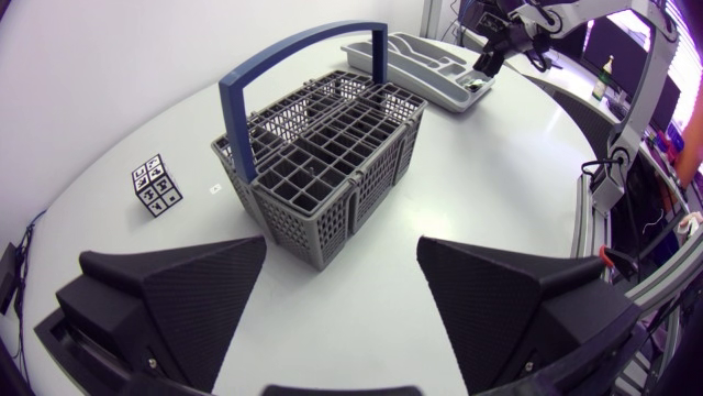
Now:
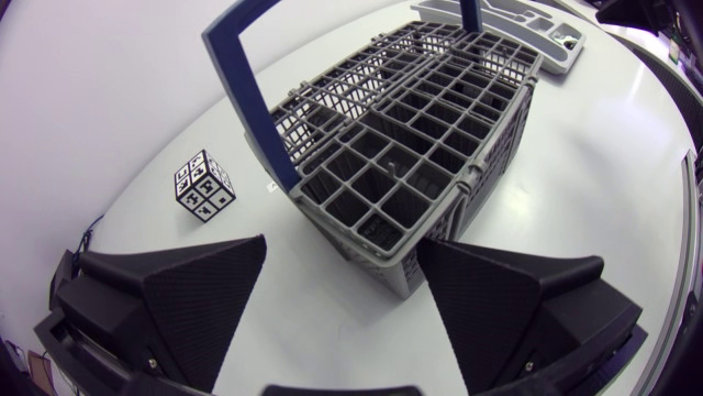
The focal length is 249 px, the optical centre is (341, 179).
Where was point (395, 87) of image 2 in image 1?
[316, 123]
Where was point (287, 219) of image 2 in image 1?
[228, 215]
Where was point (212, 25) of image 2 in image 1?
[231, 79]
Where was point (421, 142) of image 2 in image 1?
[329, 158]
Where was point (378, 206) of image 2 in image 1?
[304, 190]
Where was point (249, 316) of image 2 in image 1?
hidden
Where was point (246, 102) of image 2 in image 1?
[238, 126]
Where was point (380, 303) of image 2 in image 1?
[302, 273]
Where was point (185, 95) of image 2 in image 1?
[134, 101]
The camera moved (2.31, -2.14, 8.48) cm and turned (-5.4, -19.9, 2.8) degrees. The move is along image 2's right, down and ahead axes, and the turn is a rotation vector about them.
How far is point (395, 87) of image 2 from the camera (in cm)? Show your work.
In image 1: (316, 123)
Lens distortion: small
Corrected for the turn = (316, 123) rotated by (5.4, 19.9, -2.8) degrees = (401, 95)
Parallax in y = 95 - 87 = 8 px, too small to triangulate
Depth by eye: about 15.4 cm
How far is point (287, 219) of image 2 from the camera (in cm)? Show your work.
In image 1: (228, 215)
Lens distortion: too large to triangulate
Depth by eye: about 26.9 cm
